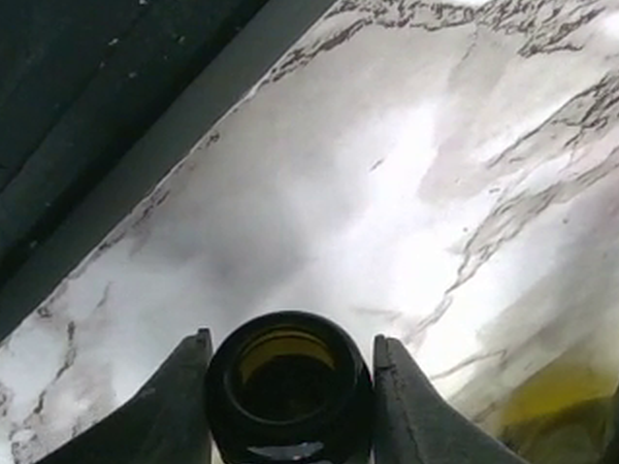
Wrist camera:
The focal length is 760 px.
(1) Depth-wise, which is further back, the surface at (245, 387) or the surface at (480, 348)?
Solution: surface at (480, 348)
(2) Determine whether the surface at (241, 195) is positioned at a distance of less than 2.8 in from the camera. (Y/N)
Solution: N.
(3) Depth estimate for the surface at (49, 49), please. Report lengths in inches. Roughly is fine. Number only.
Solution: 5
(4) What distance is the surface at (470, 265) from the camera at? Report lengths in inches. Roughly is fine. Number only.
Solution: 7
(5) How much is the distance from the surface at (241, 195) to the surface at (480, 348)? Report lengths in inches. Roughly is fine. Number only.
Solution: 4
(6) Please verify whether the lens is less than 7 in from the surface at (260, 451). (Y/N)
Solution: Y.
(7) How distant is the surface at (152, 0) from the surface at (260, 451)? Report lengths in inches. Roughly is fine. Number only.
Solution: 3
